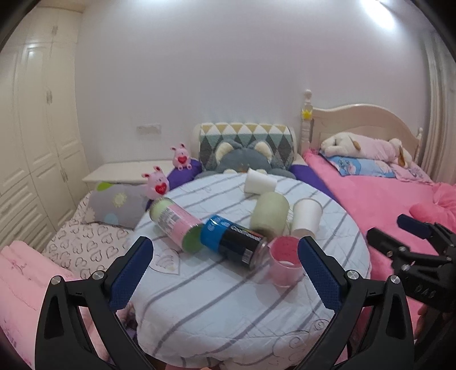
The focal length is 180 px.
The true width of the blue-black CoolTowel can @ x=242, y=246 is 59 millimetres.
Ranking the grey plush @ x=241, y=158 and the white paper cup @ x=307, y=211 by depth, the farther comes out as the grey plush.
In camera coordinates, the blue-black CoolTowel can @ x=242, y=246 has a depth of 270 millimetres.
